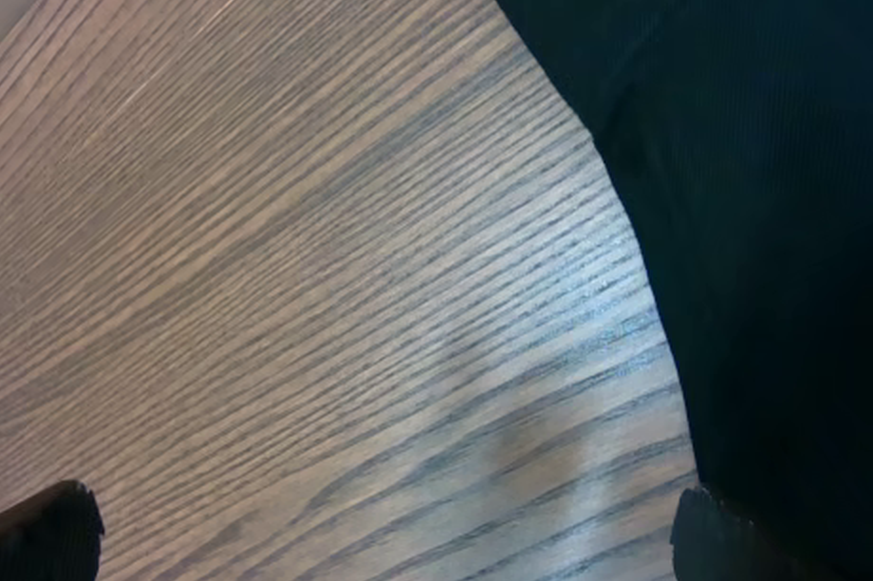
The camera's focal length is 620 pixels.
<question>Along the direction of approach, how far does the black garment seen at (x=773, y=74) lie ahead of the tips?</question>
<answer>around 78 millimeters</answer>
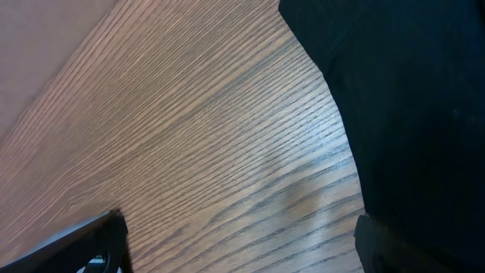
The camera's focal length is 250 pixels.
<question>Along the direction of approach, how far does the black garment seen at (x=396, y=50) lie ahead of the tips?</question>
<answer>around 84 millimeters</answer>
